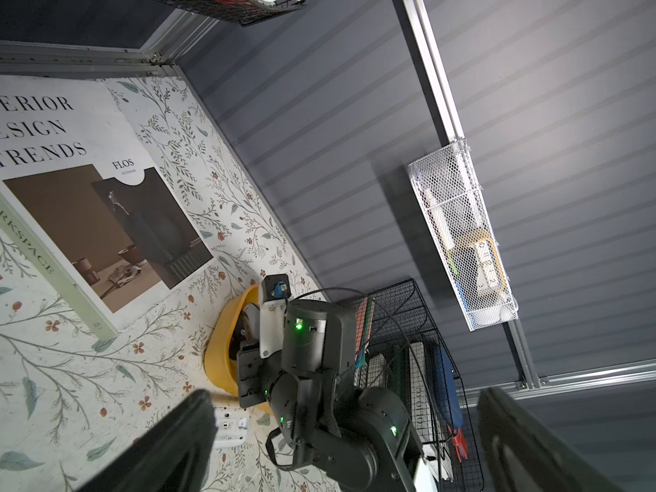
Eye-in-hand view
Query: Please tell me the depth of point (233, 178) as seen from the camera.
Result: 627 millimetres
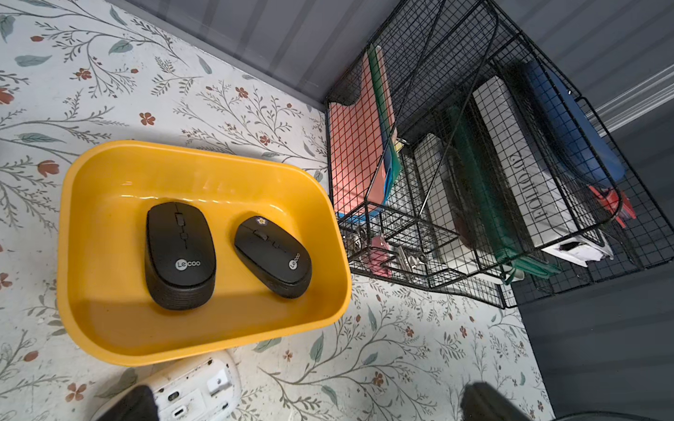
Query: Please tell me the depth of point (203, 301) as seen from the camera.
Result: 275 millimetres
